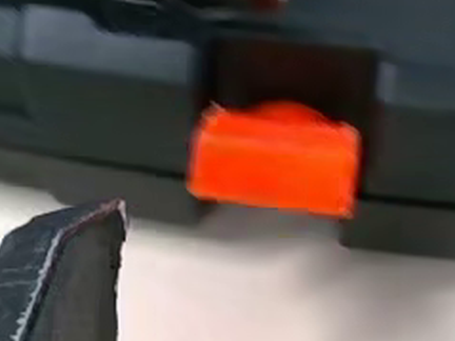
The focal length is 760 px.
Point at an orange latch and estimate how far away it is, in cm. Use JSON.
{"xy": [275, 155], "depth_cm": 14.8}
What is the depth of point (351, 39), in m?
0.152
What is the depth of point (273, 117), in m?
0.160
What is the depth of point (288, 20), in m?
0.155
